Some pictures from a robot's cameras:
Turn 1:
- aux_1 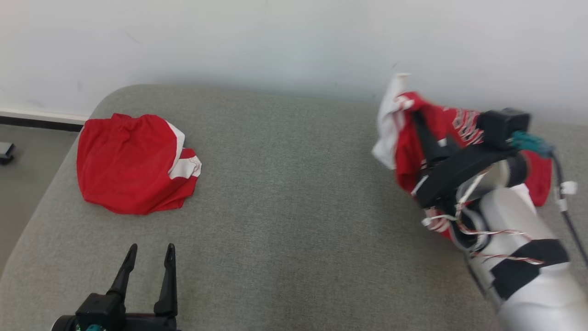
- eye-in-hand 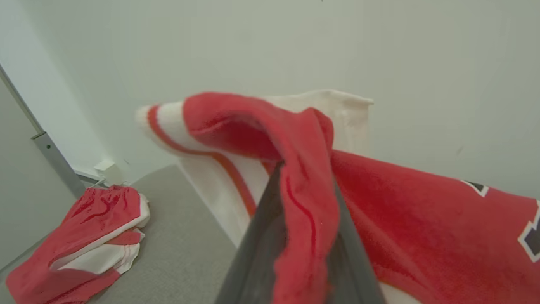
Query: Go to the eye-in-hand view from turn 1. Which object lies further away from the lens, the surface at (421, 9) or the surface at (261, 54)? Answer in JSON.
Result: {"estimate": "surface at (261, 54)"}
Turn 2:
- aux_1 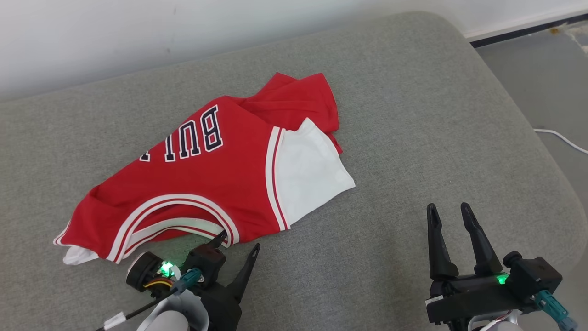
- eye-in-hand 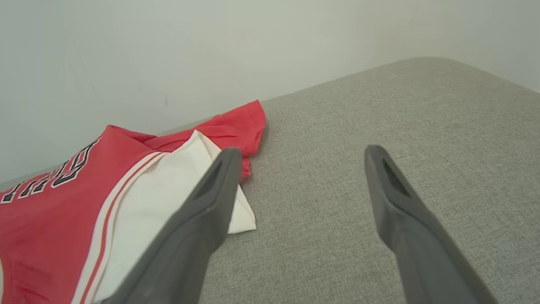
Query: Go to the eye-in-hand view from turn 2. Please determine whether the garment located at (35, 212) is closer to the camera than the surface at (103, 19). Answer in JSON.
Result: {"estimate": true}
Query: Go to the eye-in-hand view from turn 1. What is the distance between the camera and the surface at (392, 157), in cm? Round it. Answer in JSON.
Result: {"estimate_cm": 50}
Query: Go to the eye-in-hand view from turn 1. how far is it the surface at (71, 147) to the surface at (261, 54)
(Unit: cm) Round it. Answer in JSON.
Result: {"estimate_cm": 87}
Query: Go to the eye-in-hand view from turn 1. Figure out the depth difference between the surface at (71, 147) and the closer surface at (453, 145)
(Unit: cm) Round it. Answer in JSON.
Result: {"estimate_cm": 70}
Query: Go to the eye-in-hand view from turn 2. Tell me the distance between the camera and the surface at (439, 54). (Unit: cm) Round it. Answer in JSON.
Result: {"estimate_cm": 62}
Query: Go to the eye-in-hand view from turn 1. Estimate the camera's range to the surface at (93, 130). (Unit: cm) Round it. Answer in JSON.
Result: {"estimate_cm": 117}
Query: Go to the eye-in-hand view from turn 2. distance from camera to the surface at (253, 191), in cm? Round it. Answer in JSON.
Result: {"estimate_cm": 28}
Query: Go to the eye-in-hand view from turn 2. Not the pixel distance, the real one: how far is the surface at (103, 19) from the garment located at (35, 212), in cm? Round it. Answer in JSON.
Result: {"estimate_cm": 39}
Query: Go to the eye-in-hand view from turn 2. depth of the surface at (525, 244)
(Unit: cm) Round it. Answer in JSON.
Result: {"estimate_cm": 17}
